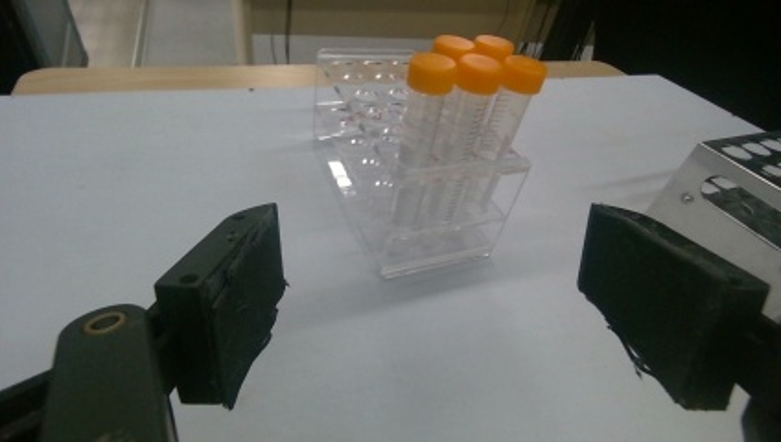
1. Estimate the offset from the camera to the orange-capped tube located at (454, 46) in millimetres, expressed along x right, y down, z forward.
30, -82, 187
